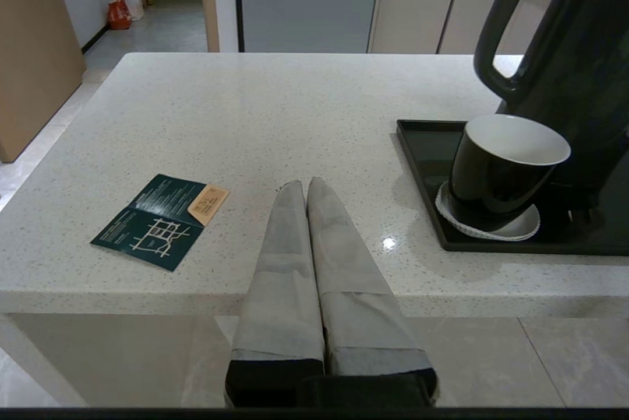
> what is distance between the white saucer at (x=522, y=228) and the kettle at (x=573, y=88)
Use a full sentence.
Between the white saucer at (x=522, y=228) and the kettle at (x=573, y=88), the distance is 6 inches.
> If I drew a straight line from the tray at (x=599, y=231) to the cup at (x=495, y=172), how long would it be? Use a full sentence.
As the crow flies, the tray at (x=599, y=231) to the cup at (x=495, y=172) is 7 inches.
